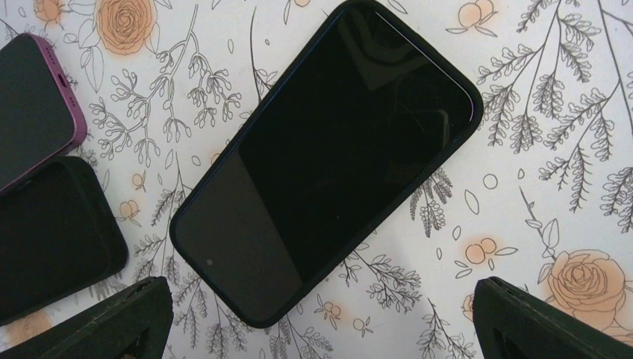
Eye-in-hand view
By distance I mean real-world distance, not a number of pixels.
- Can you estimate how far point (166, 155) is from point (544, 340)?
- 7.0 inches.
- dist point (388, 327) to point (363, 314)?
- 0.5 inches.
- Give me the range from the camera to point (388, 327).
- 6.1 inches.
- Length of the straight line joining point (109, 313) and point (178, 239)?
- 4.0 inches.
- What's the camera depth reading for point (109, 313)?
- 2.7 inches.
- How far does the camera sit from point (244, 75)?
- 6.3 inches.
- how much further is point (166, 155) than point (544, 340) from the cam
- 4.4 inches.
